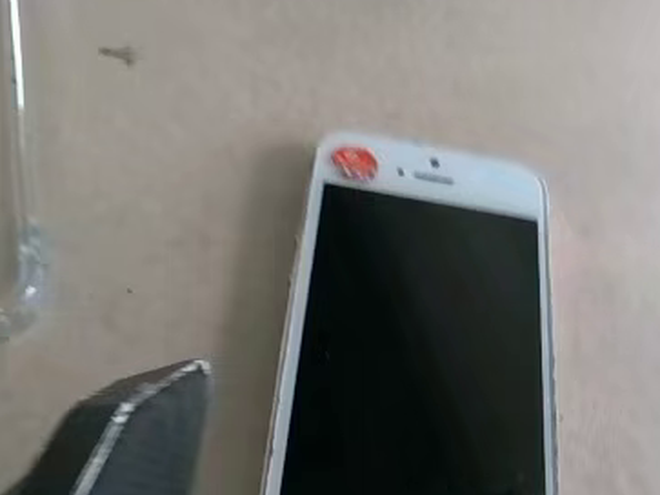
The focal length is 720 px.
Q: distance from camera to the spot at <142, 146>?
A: 173 millimeters.
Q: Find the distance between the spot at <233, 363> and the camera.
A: 146 millimeters.
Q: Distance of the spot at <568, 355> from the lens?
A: 155 millimeters.
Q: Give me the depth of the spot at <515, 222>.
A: 164 millimeters.
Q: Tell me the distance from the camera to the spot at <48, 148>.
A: 168 millimeters.
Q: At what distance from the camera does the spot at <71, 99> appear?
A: 177 millimeters.
